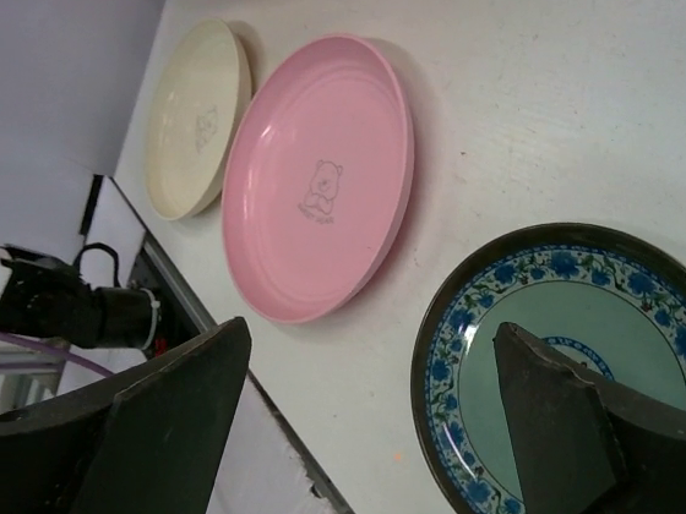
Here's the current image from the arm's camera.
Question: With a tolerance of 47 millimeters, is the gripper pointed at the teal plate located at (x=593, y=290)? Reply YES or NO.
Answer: NO

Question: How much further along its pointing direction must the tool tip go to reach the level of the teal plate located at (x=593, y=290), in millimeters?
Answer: Roughly 49 millimeters.

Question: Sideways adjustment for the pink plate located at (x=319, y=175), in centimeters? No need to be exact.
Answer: That's 5 centimeters left.

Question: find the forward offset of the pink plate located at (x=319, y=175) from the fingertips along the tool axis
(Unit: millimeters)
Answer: Roughly 201 millimeters.

